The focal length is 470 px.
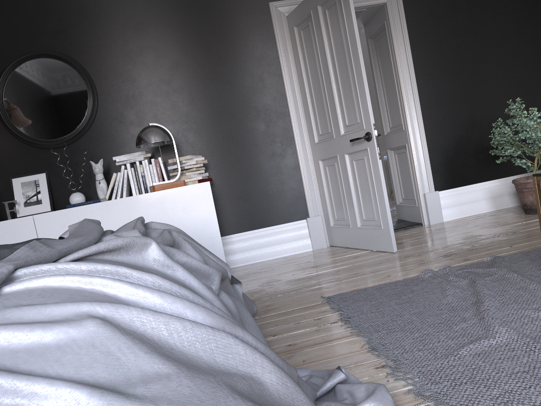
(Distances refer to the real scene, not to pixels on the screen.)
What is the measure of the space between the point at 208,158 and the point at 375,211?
1.73 metres

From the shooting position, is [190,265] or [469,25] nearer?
[190,265]

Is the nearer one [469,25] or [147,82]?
[147,82]

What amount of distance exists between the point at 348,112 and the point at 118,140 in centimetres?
222

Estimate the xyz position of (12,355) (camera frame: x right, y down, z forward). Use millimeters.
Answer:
(-458, 254, 833)

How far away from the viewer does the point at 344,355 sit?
79.1 inches

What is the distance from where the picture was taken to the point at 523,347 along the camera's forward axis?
5.69 feet

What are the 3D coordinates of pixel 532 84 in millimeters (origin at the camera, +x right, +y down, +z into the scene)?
(2864, -1400, 5124)

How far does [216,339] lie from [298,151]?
152 inches

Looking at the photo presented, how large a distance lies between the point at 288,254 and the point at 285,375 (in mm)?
3671

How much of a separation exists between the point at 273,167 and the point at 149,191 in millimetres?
1266

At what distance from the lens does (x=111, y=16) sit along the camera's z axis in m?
4.49

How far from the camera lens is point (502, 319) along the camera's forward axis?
6.68 ft

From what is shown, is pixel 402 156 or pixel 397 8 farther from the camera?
pixel 402 156

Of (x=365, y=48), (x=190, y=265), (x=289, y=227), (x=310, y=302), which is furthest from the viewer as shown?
(x=365, y=48)

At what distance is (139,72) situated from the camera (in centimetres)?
455

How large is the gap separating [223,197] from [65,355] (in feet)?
12.8

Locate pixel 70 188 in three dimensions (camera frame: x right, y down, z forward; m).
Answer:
(-1.80, -0.21, 4.20)

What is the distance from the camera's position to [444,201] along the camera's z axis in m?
5.02

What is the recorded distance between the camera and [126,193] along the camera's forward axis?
14.0ft

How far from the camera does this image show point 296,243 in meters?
4.80

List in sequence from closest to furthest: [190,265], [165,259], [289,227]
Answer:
[165,259] < [190,265] < [289,227]

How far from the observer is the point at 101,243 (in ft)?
4.82
